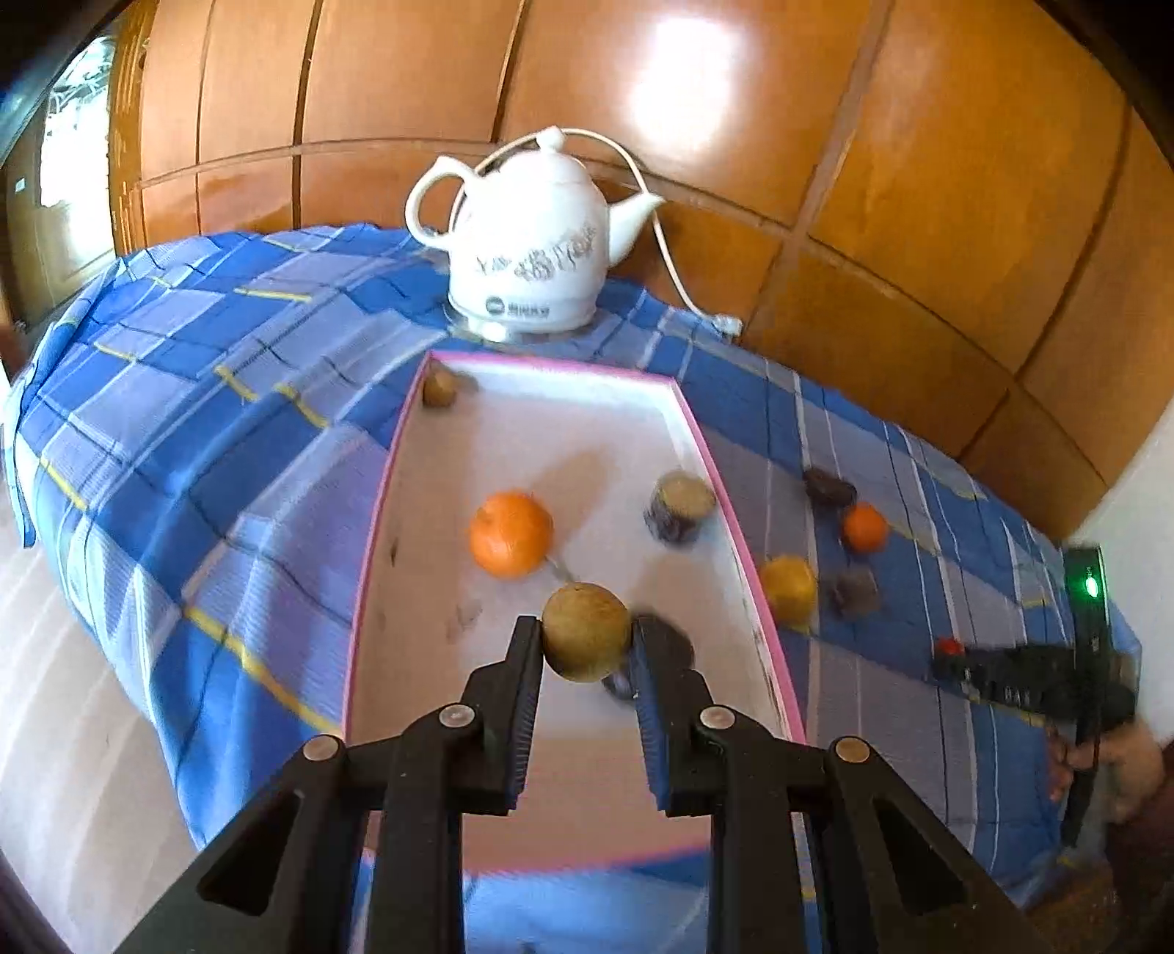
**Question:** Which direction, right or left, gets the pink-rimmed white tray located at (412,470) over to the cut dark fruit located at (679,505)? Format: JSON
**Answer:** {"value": "right"}

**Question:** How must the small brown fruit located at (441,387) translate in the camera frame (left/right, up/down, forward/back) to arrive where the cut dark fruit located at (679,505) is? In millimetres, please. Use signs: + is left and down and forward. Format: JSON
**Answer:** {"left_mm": -151, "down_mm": 81, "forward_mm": -39}

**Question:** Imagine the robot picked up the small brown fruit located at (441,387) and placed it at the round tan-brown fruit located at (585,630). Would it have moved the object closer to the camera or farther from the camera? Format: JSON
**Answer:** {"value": "closer"}

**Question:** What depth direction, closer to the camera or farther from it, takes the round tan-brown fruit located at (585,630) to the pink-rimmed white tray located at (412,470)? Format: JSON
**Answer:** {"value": "farther"}

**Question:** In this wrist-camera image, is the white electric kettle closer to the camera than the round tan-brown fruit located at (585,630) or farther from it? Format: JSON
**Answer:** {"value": "farther"}

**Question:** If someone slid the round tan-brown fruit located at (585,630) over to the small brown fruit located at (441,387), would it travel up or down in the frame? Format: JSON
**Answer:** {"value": "up"}

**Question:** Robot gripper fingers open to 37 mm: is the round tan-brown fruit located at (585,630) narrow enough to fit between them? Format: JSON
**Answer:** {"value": true}

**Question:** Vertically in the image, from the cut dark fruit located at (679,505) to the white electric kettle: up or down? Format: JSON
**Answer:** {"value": "up"}

